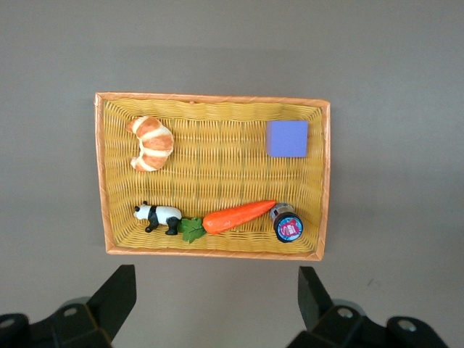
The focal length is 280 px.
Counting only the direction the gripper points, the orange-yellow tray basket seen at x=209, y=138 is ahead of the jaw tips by 15 inches.
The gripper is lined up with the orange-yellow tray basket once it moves 1 inch left and 4 inches up.
